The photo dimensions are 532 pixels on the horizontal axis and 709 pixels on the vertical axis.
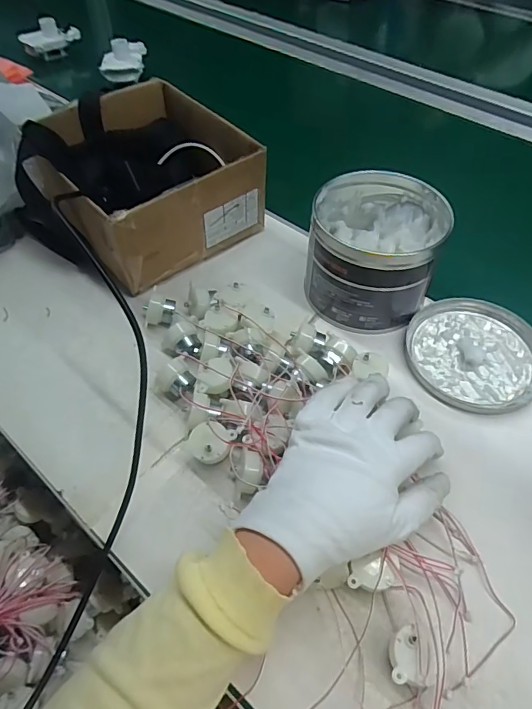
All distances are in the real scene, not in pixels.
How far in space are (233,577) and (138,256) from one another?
311 mm

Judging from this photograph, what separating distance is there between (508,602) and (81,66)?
42.70 inches

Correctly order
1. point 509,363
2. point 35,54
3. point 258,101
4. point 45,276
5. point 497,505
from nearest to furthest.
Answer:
point 497,505 < point 509,363 < point 45,276 < point 35,54 < point 258,101

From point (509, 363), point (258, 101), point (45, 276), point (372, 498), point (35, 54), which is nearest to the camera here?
point (372, 498)

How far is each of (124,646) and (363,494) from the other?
0.545 feet

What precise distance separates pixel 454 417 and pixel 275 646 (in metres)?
0.232

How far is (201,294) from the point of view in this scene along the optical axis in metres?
0.462

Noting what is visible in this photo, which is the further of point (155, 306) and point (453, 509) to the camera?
point (155, 306)

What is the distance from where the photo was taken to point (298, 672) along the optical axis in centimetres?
29.6

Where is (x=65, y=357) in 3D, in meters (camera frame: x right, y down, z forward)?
(-0.192, 0.003, 0.444)

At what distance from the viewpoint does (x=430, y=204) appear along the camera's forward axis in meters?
0.467

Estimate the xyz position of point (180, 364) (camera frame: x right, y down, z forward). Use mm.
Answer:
(-76, 9, 416)

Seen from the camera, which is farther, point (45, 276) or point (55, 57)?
point (55, 57)

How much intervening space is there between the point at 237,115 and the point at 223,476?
1.033 m

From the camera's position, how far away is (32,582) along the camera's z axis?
419mm

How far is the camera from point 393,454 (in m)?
0.322

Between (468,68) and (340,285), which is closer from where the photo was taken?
(340,285)

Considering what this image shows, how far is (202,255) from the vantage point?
523 millimetres

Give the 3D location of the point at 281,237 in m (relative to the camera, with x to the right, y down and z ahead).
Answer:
(0.018, -0.143, 0.568)

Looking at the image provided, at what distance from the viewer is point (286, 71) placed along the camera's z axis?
1.078 metres

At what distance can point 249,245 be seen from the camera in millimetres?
555

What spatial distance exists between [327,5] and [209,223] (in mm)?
933

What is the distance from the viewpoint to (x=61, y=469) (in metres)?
0.377
